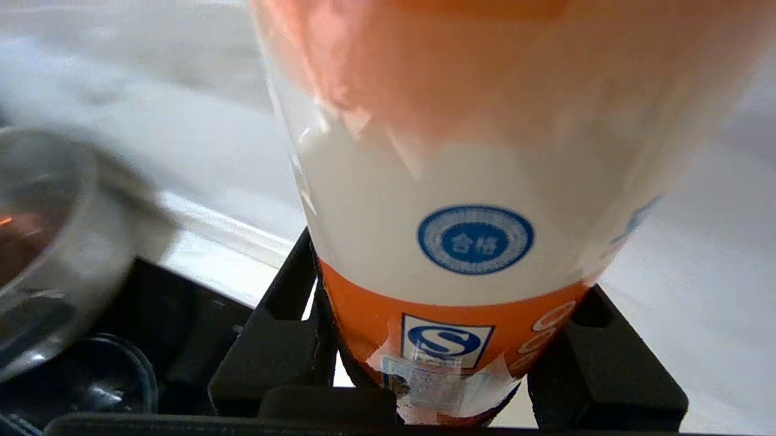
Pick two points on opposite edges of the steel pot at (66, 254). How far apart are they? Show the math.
Real size ≈ 20.0 cm
Opposite edges: (66, 141), (66, 346)
Size in the image = 346 - 141 = 205 px
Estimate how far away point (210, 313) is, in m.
0.407
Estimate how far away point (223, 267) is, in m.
0.438
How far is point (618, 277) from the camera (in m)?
0.262
